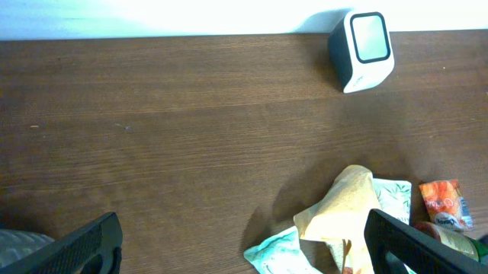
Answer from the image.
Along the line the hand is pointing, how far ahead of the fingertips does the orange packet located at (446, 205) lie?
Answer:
23.4 centimetres
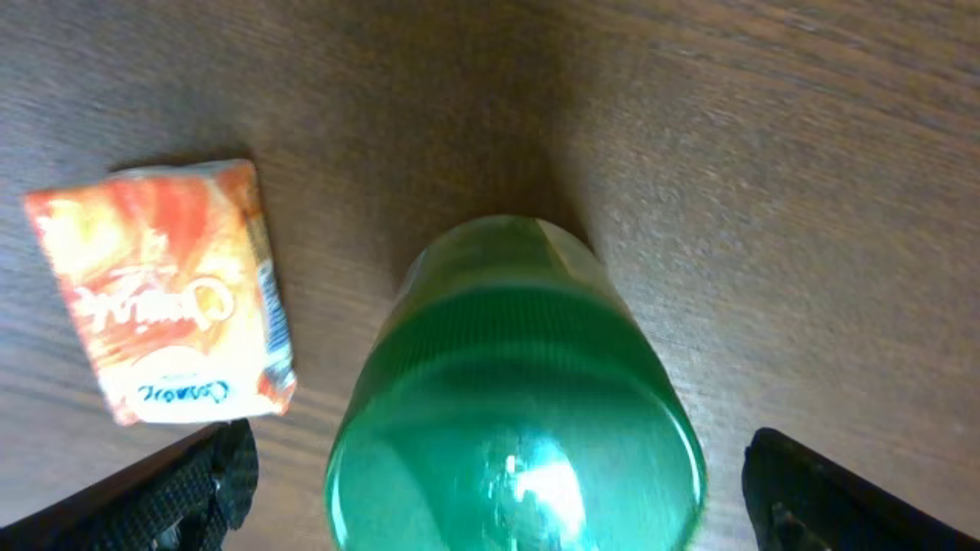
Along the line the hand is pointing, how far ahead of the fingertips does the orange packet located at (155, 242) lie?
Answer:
4.8 centimetres
